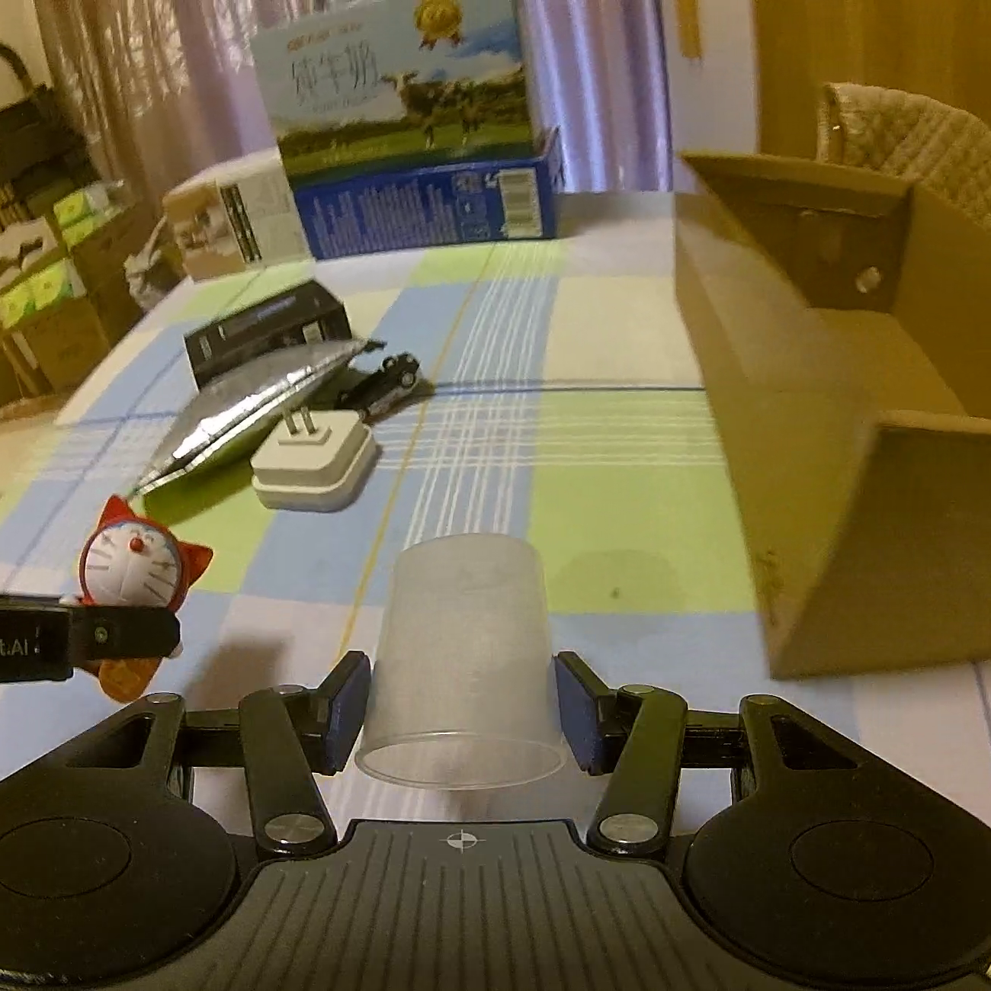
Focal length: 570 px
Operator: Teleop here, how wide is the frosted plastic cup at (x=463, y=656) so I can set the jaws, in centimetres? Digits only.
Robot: 4
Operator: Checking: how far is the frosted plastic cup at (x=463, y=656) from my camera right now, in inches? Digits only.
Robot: 5
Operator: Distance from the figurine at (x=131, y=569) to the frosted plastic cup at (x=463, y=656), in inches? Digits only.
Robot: 5
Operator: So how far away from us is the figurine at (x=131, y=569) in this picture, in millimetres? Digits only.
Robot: 188
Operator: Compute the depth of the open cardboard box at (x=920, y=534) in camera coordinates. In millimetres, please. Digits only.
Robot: 133
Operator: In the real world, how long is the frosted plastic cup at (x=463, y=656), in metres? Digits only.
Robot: 0.07
